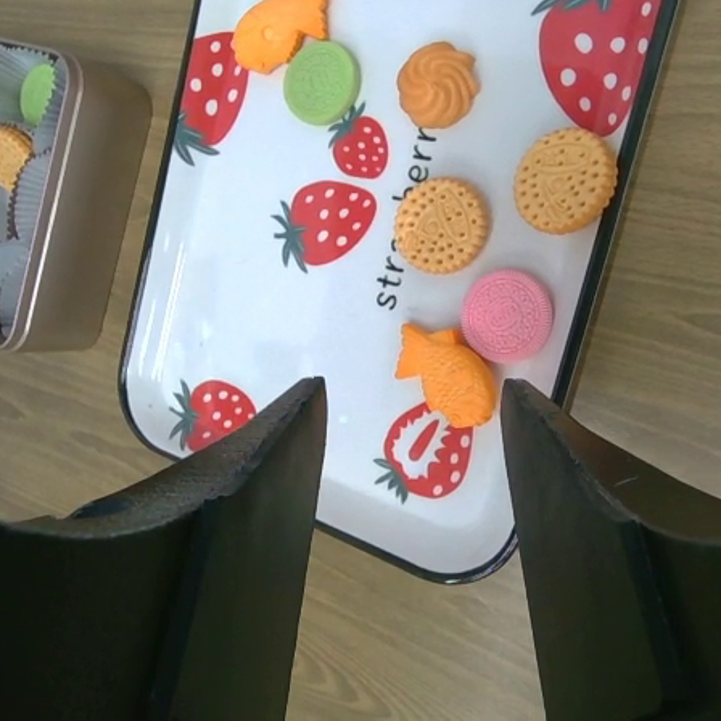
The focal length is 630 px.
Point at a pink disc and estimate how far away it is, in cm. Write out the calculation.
Pixel: (509, 311)
Edge pixels: (507, 271), (507, 362)
Apparent size = 362 - 271 = 91 px
Actual size: about 4.3 cm
Depth = focal length * actual size / apparent size = 630 * 4.3 / 91 = 29.8 cm
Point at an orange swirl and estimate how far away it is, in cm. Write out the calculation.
Pixel: (438, 84)
Edge pixels: (431, 45), (445, 126)
Apparent size = sqrt((445 - 431)^2 + (126 - 45)^2) = 82 px
Actual size: about 4.0 cm
Depth = focal length * actual size / apparent size = 630 * 4.0 / 82 = 30.7 cm
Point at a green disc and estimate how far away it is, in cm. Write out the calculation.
Pixel: (324, 76)
Edge pixels: (304, 119), (341, 46)
Apparent size = sqrt((341 - 304)^2 + (119 - 46)^2) = 82 px
Actual size: about 4.3 cm
Depth = focal length * actual size / apparent size = 630 * 4.3 / 82 = 33.0 cm
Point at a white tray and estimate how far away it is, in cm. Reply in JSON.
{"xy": [222, 311], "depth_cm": 37.3}
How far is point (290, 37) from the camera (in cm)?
34.0
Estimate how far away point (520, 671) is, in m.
0.308
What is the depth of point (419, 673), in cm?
32.9
